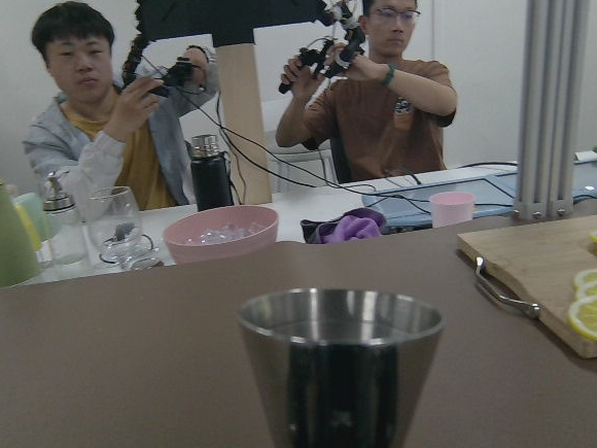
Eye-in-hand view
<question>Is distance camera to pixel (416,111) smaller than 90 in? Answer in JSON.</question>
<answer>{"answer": true}</answer>
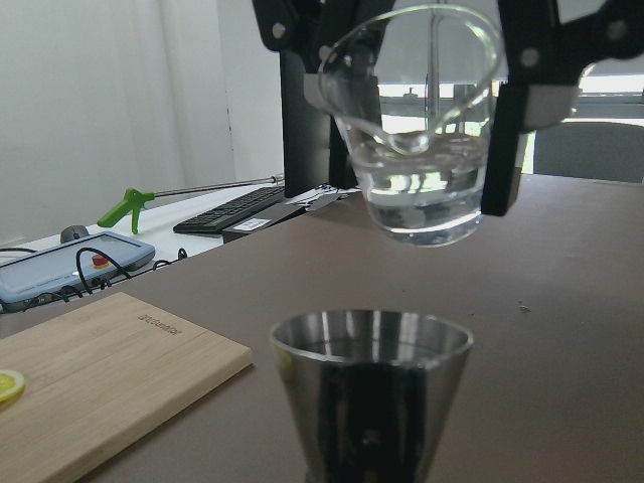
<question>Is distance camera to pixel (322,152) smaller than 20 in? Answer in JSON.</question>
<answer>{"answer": false}</answer>
